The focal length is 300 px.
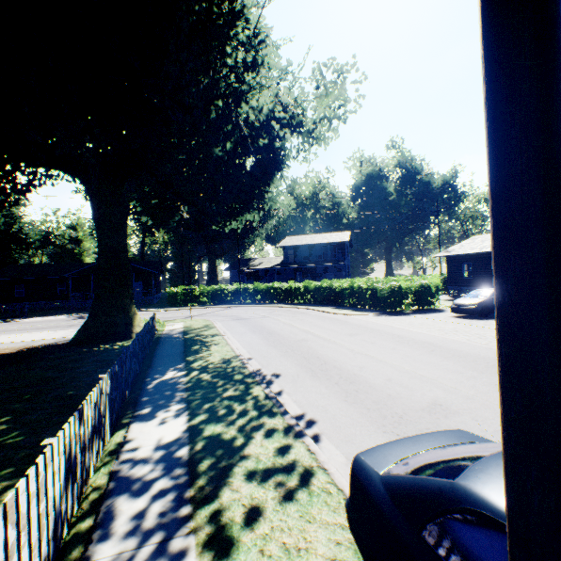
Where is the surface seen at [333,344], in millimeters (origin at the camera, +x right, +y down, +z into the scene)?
(2299, 2753, 13194)

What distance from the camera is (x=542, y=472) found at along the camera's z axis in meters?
0.92

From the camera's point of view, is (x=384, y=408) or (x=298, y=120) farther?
(x=298, y=120)

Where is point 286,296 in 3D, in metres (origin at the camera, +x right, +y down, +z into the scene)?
(0.65, 1.81, 33.63)

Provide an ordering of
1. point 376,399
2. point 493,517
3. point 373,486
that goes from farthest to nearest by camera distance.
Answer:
1. point 376,399
2. point 373,486
3. point 493,517

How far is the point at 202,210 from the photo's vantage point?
2048cm

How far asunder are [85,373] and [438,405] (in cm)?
1099

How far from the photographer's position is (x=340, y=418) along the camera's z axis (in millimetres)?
6473

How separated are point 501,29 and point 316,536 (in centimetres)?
448

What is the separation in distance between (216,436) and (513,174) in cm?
613

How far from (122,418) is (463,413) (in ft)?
24.0

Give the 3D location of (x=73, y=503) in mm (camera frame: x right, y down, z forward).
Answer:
(-2705, 2906, 3994)

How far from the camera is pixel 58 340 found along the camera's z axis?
1717 centimetres

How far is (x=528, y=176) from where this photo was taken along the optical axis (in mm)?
904

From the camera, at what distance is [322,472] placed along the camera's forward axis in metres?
4.58

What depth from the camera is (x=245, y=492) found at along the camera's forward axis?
4217 millimetres

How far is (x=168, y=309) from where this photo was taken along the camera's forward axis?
3216cm

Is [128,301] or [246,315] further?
[246,315]

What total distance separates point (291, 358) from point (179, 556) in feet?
26.6

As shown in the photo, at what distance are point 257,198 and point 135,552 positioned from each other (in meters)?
16.8

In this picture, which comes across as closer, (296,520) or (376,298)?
(296,520)

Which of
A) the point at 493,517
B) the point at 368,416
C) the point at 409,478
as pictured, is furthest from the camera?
the point at 368,416

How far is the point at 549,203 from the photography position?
2.91 feet
